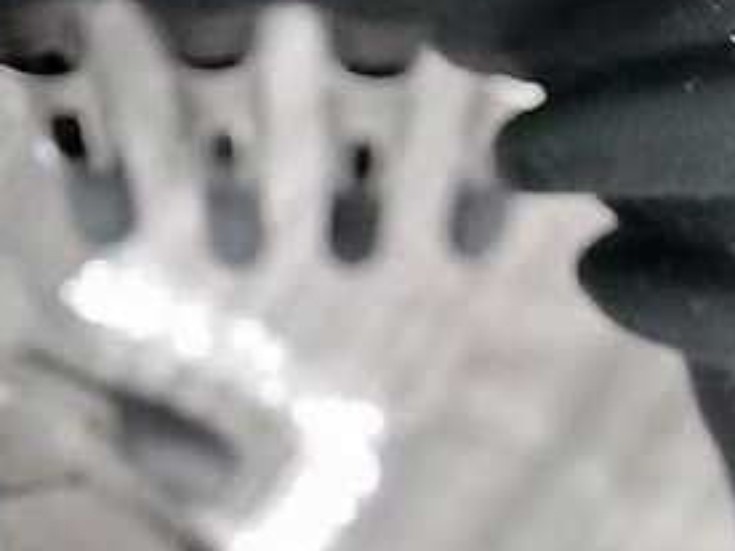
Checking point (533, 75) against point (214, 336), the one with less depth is point (533, 75).
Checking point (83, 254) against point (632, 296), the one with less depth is point (632, 296).
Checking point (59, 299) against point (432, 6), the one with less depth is point (432, 6).
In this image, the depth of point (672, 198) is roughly seven centimetres.
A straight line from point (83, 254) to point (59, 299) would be four centimetres long.
